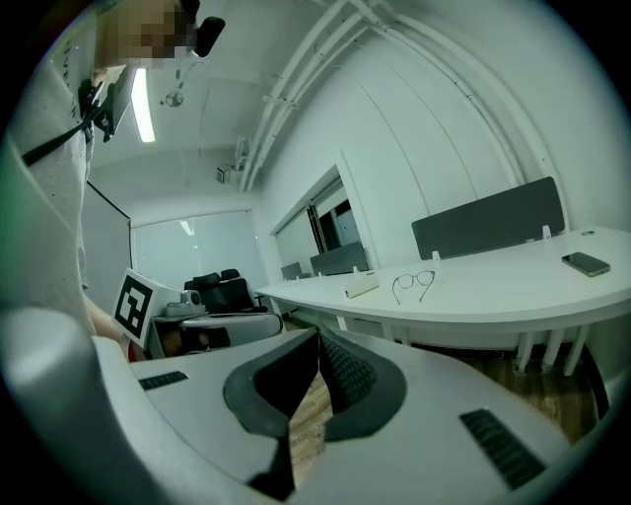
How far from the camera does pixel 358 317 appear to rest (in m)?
0.52

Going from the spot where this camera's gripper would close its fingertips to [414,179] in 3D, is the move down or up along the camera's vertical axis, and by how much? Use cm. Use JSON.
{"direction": "up", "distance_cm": 54.2}

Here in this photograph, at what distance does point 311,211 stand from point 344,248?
97.0cm

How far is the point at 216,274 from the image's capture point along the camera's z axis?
167.0cm

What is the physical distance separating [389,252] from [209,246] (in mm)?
2845

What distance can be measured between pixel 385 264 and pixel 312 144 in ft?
5.11

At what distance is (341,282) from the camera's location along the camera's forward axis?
1025 mm

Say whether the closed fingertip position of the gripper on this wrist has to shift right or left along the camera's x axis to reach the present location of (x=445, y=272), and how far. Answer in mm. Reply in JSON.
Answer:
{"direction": "right", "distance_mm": 533}

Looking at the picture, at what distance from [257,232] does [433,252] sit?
115.34 inches

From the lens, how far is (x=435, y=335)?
0.82m

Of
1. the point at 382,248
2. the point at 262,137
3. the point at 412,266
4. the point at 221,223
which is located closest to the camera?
the point at 412,266

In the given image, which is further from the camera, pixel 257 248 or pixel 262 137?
pixel 257 248

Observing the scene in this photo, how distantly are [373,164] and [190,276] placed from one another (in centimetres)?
304.3

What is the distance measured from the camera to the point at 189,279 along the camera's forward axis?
82.31 inches

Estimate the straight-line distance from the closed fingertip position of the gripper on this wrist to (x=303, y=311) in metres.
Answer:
2.89

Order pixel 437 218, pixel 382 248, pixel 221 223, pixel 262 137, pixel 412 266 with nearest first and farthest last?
pixel 437 218, pixel 412 266, pixel 382 248, pixel 262 137, pixel 221 223

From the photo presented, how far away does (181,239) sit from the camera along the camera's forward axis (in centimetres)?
212.9

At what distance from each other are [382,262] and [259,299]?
6.693 ft

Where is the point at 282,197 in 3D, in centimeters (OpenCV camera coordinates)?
(-58.3, -92.8, 235.0)

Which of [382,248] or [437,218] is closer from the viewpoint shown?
[437,218]

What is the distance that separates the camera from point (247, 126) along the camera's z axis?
2.16 meters

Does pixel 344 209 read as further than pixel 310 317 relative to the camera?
No

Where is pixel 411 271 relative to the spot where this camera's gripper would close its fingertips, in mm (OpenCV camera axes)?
(506, 42, 610)

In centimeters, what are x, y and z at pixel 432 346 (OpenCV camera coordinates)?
(86.5, 70.2, 85.3)

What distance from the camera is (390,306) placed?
1.378 ft

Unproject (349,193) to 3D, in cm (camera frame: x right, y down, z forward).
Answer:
(28.1, -53.1, 125.3)

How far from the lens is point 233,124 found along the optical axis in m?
2.01
